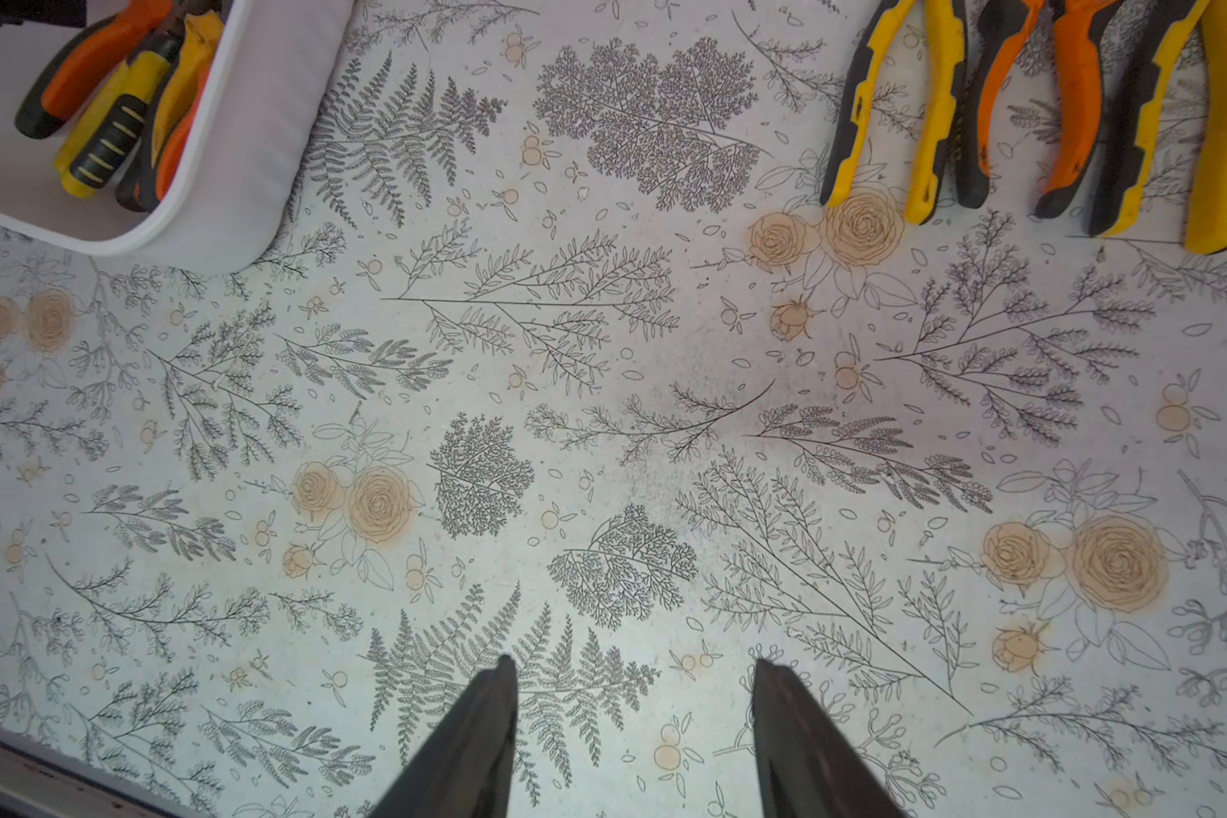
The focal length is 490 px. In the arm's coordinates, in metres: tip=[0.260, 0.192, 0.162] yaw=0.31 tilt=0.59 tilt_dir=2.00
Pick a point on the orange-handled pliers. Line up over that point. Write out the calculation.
Orange-handled pliers: pixel (78, 67)
Where the gripper would land: (653, 574)
Offset right in the picture ≈ -0.316 m
Offset up in the picture ≈ 0.249 m
Picture right, in the arm's axes = (cos(yaw), sin(yaw)) = (cos(0.31), sin(0.31)) = (0.952, 0.305)
Picture up, in the arm's axes = (-sin(yaw), cos(yaw)) = (-0.305, 0.952)
Move = offset right * picture right + offset up * picture up = -0.316 * (0.952, 0.305) + 0.249 * (-0.305, 0.952) = (-0.377, 0.141) m
New position = tip + move = (0.260, 0.192) + (-0.377, 0.141) = (-0.117, 0.333) m
Length of the move = sqrt((-0.377)^2 + 0.141^2) = 0.403 m
Lined up before the move (within 0.02 m)? 0.403 >= 0.02, so no
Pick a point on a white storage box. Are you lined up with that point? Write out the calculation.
White storage box: pixel (213, 223)
Where the gripper would land: (653, 574)
Offset right in the picture ≈ -0.228 m
Offset up in the picture ≈ 0.163 m
Picture right, in the arm's axes = (cos(yaw), sin(yaw)) = (cos(0.31), sin(0.31)) = (0.952, 0.305)
Picture up, in the arm's axes = (-sin(yaw), cos(yaw)) = (-0.305, 0.952)
Move = offset right * picture right + offset up * picture up = -0.228 * (0.952, 0.305) + 0.163 * (-0.305, 0.952) = (-0.267, 0.086) m
New position = tip + move = (0.260, 0.192) + (-0.267, 0.086) = (-0.007, 0.278) m
Length of the move = sqrt((-0.267)^2 + 0.086^2) = 0.281 m
Lined up (within 0.02 m)? 0.281 >= 0.02, so no
